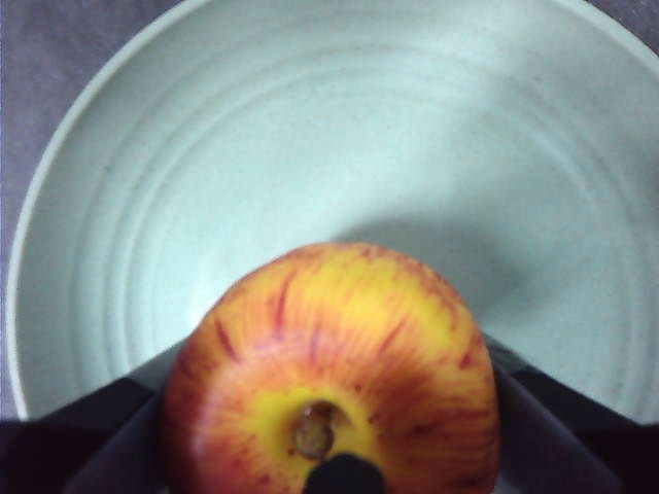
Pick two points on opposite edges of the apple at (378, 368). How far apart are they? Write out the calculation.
Physical size ≈ 6.0 cm
Edge pixels: (173, 368), (491, 368)
Size in pixels = 491 - 173 = 318 px
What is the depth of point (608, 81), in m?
0.112
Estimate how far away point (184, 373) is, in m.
0.085
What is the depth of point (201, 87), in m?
0.133
